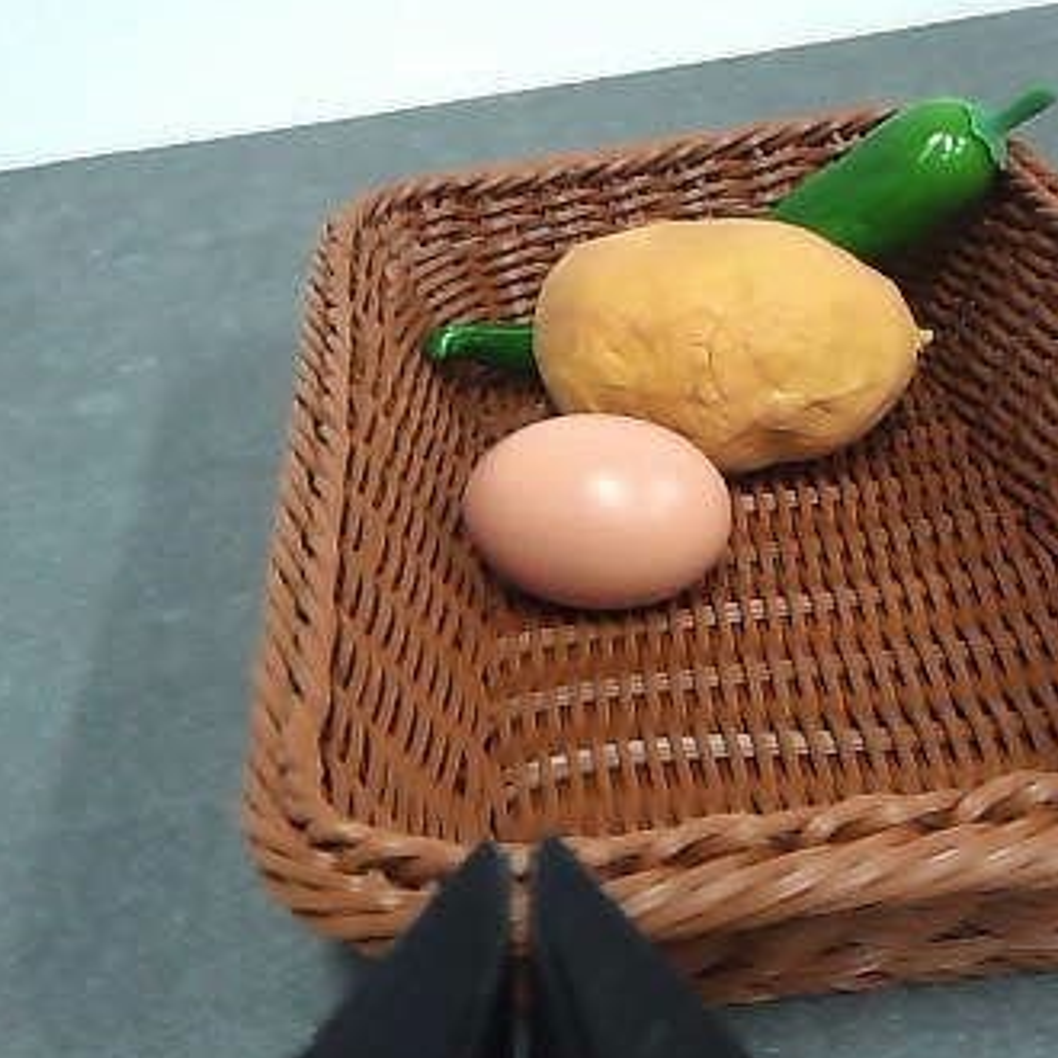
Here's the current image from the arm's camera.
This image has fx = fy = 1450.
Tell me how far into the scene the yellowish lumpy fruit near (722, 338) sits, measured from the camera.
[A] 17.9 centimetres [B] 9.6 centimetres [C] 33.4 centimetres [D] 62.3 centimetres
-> [C] 33.4 centimetres
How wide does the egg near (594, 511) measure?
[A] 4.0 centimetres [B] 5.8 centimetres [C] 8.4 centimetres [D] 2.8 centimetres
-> [B] 5.8 centimetres
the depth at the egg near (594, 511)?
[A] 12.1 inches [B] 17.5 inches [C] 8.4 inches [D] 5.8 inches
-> [A] 12.1 inches
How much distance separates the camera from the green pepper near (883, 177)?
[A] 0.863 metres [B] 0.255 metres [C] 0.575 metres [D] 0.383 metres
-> [D] 0.383 metres
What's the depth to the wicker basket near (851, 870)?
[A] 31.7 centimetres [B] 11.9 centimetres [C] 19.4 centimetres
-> [C] 19.4 centimetres
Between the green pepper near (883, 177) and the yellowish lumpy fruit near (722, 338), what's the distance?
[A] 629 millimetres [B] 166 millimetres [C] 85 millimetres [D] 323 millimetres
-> [C] 85 millimetres
